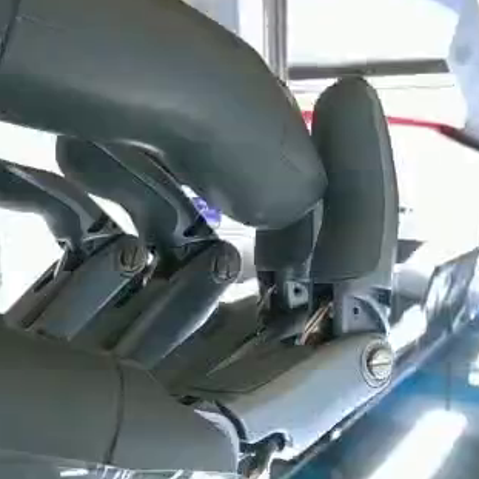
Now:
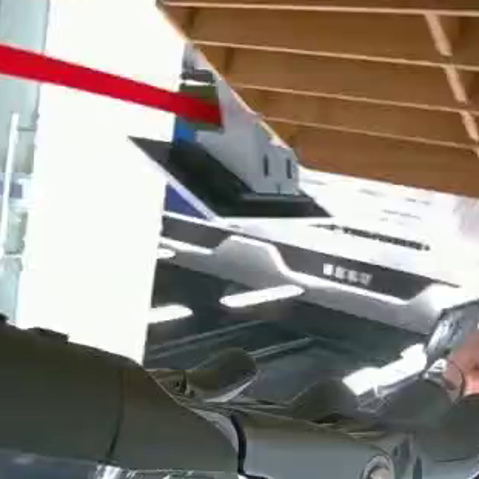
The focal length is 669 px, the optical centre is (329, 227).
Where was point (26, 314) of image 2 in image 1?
hidden
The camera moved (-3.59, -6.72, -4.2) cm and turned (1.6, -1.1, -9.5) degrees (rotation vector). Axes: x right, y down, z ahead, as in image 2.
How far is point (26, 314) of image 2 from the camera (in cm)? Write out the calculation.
In image 1: hidden, so can't triangulate
Estimated depth ≈ 324.3 cm
